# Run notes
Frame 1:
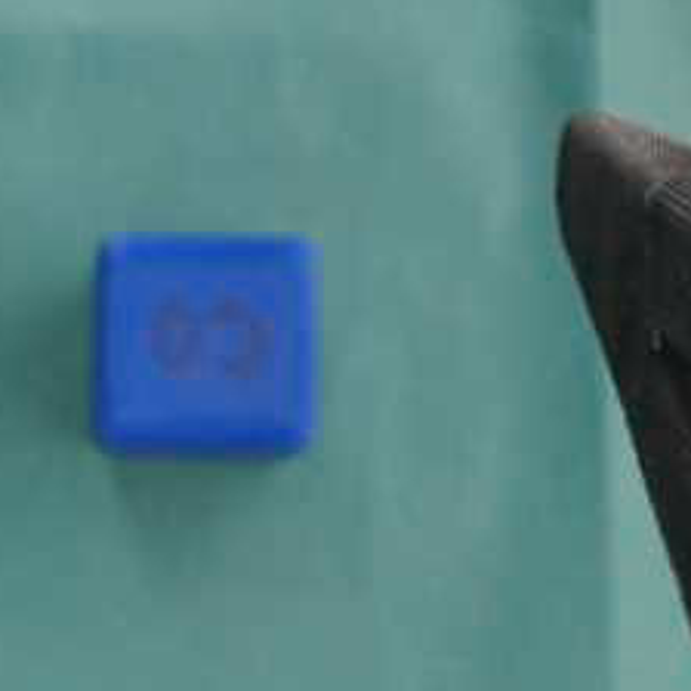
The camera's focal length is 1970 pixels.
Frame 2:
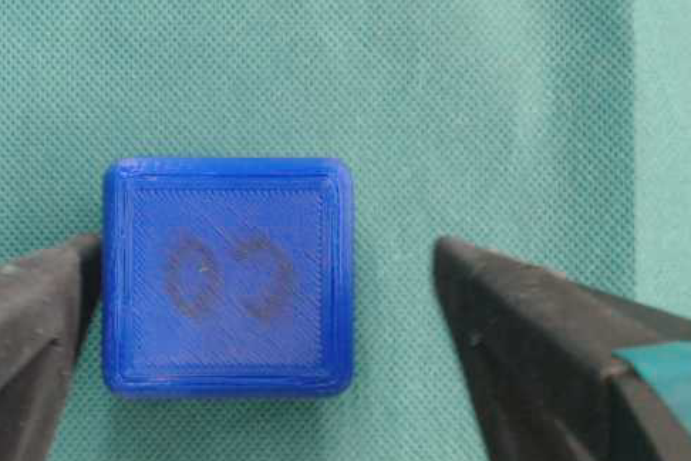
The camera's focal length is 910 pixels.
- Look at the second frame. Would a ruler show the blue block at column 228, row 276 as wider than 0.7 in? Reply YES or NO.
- YES.
